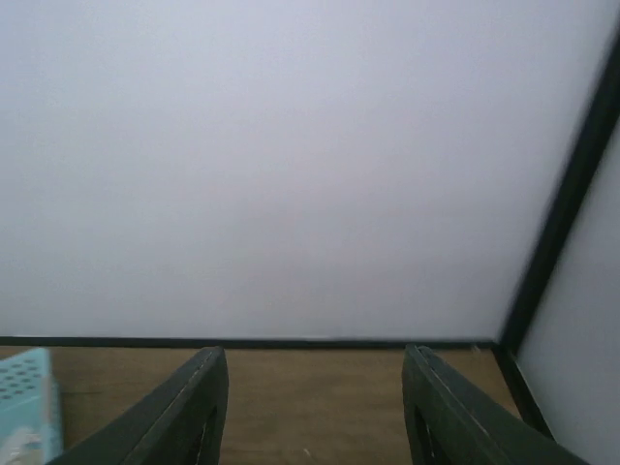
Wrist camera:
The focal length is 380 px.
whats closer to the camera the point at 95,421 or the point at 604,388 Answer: point at 604,388
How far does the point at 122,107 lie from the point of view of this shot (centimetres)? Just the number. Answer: 46.4
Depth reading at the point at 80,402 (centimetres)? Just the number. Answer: 56.9
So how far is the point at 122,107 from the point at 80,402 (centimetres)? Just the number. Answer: 44.3
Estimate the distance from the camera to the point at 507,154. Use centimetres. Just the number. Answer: 48.2
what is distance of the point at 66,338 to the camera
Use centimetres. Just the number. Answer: 69.0
